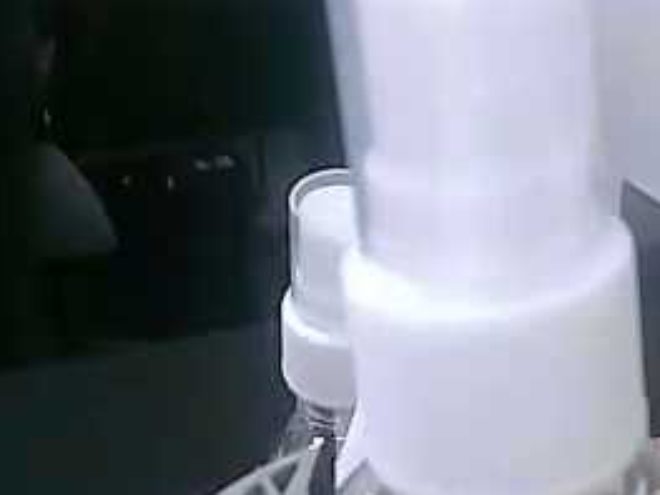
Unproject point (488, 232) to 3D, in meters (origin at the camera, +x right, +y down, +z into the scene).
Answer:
(0.012, -0.001, 0.087)

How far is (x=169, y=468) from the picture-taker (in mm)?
400

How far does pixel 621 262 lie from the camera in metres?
0.093

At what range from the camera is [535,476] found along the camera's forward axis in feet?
0.303

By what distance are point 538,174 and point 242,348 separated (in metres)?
0.397

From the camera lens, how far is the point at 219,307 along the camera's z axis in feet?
5.701

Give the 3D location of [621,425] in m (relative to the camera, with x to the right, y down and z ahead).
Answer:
(0.025, 0.015, 0.095)

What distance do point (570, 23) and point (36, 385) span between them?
40.8cm

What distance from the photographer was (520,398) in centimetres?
9.0

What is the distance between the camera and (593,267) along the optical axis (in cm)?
9.0

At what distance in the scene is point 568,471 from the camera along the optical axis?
0.093m

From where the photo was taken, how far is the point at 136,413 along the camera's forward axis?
43.8 cm

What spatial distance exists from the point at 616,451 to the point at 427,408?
0.017m

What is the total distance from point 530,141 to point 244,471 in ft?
1.053

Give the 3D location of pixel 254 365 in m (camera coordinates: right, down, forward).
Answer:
(-0.030, 0.047, 0.462)

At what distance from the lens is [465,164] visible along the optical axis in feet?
0.282
